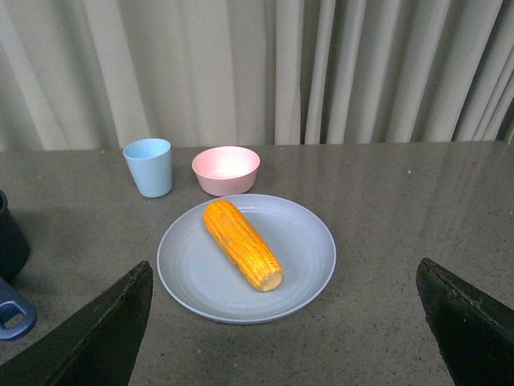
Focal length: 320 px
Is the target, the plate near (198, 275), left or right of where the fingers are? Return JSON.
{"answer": "left"}
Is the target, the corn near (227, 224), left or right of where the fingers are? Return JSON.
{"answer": "left"}
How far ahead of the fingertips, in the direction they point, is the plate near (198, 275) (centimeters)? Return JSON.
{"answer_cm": 21.9}
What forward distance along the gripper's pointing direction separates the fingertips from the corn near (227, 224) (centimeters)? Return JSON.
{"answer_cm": 26.1}
